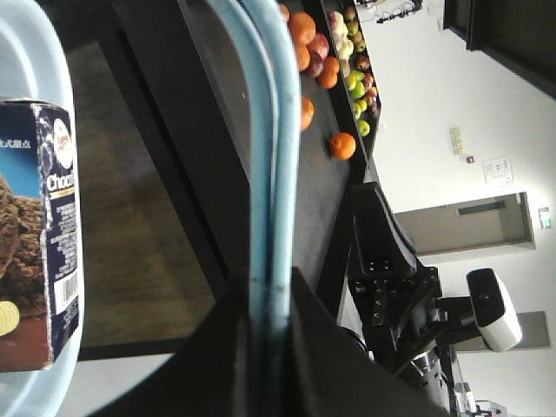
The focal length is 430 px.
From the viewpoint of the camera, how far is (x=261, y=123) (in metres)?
0.091

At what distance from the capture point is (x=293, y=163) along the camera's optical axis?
0.304 feet

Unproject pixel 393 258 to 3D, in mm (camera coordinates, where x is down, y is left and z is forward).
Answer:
(55, -101, 344)

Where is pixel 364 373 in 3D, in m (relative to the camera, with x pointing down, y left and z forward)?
(0.028, -0.014, 0.065)

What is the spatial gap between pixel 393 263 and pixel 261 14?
0.291 metres

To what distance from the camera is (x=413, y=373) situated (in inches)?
13.54

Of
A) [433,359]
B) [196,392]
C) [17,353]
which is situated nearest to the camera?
[196,392]

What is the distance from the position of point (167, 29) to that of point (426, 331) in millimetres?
514

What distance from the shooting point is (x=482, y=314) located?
0.308m

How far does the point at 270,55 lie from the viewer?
0.284 feet

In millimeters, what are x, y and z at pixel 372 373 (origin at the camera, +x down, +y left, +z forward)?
(28, -16, 65)

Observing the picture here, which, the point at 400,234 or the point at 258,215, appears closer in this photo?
the point at 258,215

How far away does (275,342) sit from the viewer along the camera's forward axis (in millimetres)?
88

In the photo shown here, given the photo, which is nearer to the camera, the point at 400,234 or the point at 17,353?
the point at 17,353

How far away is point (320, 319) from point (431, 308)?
0.298m

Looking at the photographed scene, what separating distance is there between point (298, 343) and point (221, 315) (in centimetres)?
1.7

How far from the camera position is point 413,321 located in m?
0.338

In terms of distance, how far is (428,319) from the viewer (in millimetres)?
344

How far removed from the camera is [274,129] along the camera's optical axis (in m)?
0.090

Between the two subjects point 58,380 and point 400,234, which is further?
point 400,234

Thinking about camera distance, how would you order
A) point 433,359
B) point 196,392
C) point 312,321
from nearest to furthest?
1. point 196,392
2. point 312,321
3. point 433,359

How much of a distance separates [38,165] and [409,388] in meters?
0.189
